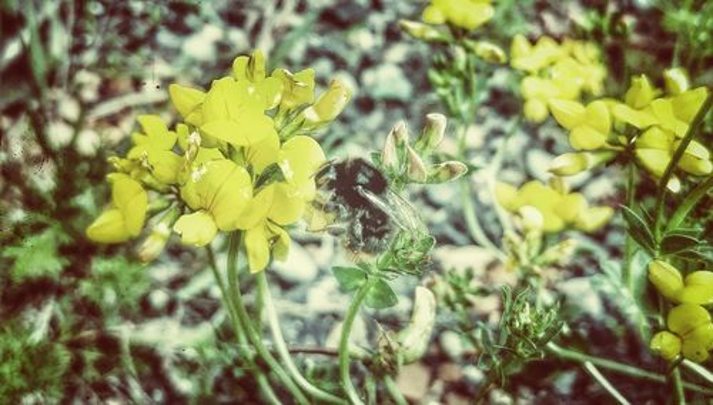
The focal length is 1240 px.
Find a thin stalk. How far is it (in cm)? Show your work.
Position in the image: (628, 237)
Opposite edges: (626, 287), (632, 164)
Apparent size = √((632 − 626)² + (287 − 164)²) = 123 px
True size ≈ 1.9 cm
Depth = focal length × true size / apparent size = 1240 × 1.9 / 123 = 19.2 cm
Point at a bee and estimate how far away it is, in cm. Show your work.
Position in the image: (361, 207)
Opposite edges: (315, 180), (427, 233)
Apparent size = √((427 − 315)² + (233 − 180)²) = 124 px
True size ≈ 1.7 cm
Depth = focal length × true size / apparent size = 1240 × 1.7 / 124 = 17.0 cm
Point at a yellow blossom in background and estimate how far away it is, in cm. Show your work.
Position in the image: (552, 207)
Opposite edges: (495, 191), (608, 220)
Apparent size = √((608 − 495)² + (220 − 191)²) = 117 px
True size ≈ 1.9 cm
Depth = focal length × true size / apparent size = 1240 × 1.9 / 117 = 20.1 cm
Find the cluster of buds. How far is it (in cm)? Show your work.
Position in the image: (224, 163)
Opposite edges: (96, 240), (344, 89)
Apparent size = √((344 − 96)² + (240 − 89)²) = 290 px
True size ≈ 3.9 cm
Depth = focal length × true size / apparent size = 1240 × 3.9 / 290 = 16.7 cm
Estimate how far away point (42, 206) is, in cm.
22.0
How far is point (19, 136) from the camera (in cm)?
22.8
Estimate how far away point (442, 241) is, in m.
0.235
